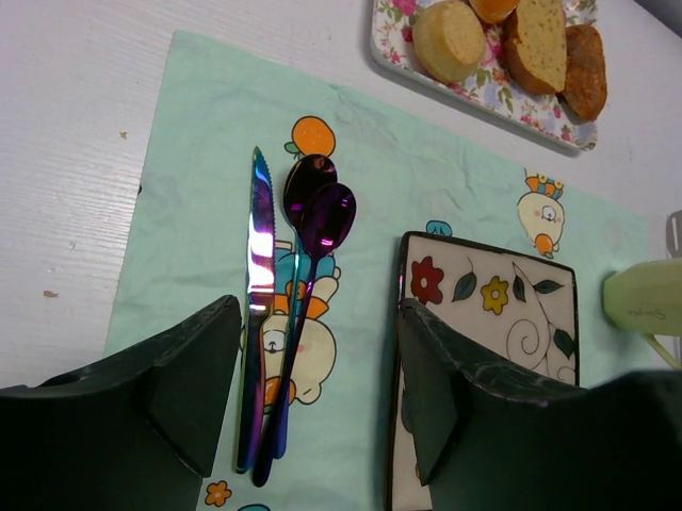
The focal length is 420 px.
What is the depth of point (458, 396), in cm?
7.7
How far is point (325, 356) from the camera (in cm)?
30.2
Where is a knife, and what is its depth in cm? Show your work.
Location: (261, 218)
Edges: (250, 467), (266, 162)
Apparent size = sqrt((266 - 250)^2 + (467 - 162)^2) = 305 px
True size: about 20.5 cm
Depth = focal length * true size / apparent size = 420 * 20.5 / 305 = 28.2 cm
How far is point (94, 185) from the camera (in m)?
0.247
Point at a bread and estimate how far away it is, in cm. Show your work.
Location: (449, 37)
Edges: (415, 52), (482, 30)
Apparent size = sqrt((482 - 415)^2 + (52 - 30)^2) = 71 px
True size: about 6.0 cm
Depth = focal length * true size / apparent size = 420 * 6.0 / 71 = 35.5 cm
